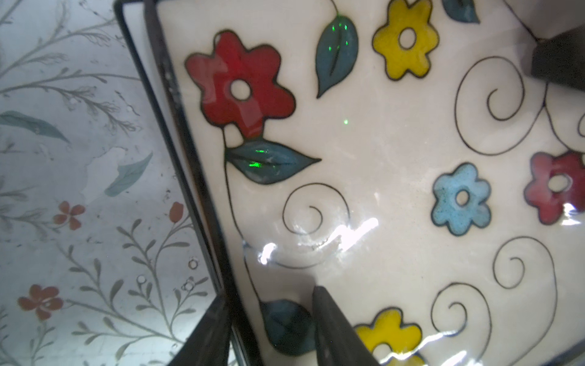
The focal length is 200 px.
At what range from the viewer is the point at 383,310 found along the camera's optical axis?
10.4cm

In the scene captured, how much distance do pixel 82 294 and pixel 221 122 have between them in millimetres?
123

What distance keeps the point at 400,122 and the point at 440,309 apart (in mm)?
97

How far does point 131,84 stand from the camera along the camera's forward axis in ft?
0.369

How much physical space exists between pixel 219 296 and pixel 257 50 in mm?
96

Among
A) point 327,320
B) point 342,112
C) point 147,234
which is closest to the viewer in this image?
point 327,320

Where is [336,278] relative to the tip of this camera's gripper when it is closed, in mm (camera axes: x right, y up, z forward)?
(30, 7, 4)

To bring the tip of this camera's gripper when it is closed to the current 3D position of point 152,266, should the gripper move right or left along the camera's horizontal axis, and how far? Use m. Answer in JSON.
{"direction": "left", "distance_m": 0.071}

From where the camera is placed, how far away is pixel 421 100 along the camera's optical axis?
100 mm

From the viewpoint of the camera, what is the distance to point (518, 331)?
119 millimetres

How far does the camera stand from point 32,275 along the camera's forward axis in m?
0.110

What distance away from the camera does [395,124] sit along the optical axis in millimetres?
99

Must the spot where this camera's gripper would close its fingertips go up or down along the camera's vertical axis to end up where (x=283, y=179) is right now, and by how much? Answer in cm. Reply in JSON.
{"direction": "up", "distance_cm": 5.2}

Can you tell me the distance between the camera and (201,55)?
0.078 m

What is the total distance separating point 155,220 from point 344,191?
10.5cm

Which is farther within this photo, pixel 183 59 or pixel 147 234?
pixel 147 234

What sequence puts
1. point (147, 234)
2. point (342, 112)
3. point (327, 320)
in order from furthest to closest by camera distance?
1. point (147, 234)
2. point (342, 112)
3. point (327, 320)

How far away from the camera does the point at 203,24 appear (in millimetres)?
77

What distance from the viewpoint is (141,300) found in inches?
4.70

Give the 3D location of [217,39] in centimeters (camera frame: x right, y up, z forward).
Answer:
(-2.2, 5.1, 7.9)

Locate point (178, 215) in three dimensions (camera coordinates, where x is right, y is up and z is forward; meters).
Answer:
(-0.056, -0.019, 0.120)

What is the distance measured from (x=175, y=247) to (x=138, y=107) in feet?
0.253

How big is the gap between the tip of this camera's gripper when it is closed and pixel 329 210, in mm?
46

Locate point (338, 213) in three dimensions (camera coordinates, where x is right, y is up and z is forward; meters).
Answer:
(0.030, -0.014, 0.097)

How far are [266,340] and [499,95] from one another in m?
0.161

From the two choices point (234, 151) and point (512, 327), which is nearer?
point (234, 151)
